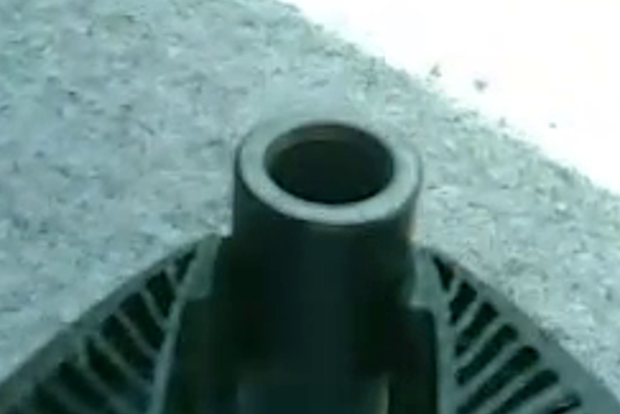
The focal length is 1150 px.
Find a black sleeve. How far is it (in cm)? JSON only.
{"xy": [327, 256], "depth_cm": 10.5}
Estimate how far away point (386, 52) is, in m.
0.332
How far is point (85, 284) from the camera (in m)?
0.256
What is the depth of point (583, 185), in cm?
29.9
